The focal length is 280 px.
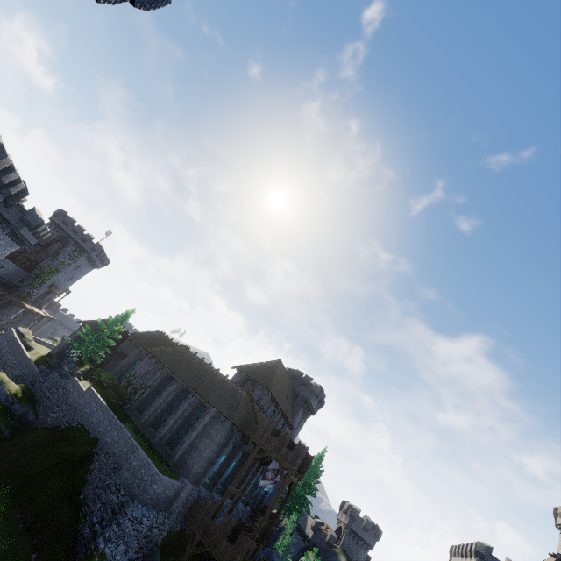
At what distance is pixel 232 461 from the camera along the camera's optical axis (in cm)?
2927

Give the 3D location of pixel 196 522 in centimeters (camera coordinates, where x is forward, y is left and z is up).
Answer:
(2398, 716, -2072)

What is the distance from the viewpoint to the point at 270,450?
26422 mm

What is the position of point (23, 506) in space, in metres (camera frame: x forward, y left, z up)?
(19.03, 17.46, -15.31)

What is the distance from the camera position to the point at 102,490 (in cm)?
2103

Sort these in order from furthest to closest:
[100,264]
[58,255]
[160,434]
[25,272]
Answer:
[100,264], [58,255], [25,272], [160,434]

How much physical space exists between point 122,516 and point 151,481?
2.39 m

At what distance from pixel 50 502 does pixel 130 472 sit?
16.6ft

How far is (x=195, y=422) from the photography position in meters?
27.8

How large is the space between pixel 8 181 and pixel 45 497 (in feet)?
79.7

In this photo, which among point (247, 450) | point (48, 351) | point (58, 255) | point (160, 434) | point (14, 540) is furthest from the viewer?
point (58, 255)

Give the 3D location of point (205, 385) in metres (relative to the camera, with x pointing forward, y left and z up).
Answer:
(30.84, 8.24, -11.52)

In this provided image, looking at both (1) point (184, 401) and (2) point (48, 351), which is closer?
(1) point (184, 401)

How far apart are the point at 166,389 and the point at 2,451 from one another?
13123 millimetres

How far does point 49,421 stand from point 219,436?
1592cm

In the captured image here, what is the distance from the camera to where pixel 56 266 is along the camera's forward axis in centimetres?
5716

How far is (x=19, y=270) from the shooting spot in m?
49.3

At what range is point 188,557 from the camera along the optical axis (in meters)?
22.7

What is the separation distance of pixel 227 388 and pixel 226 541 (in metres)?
12.3

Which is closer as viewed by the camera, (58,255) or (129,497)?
(129,497)

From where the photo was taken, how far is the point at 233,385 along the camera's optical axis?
3141 cm

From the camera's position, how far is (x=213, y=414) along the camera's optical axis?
27.9 meters

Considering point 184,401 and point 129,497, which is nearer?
point 129,497
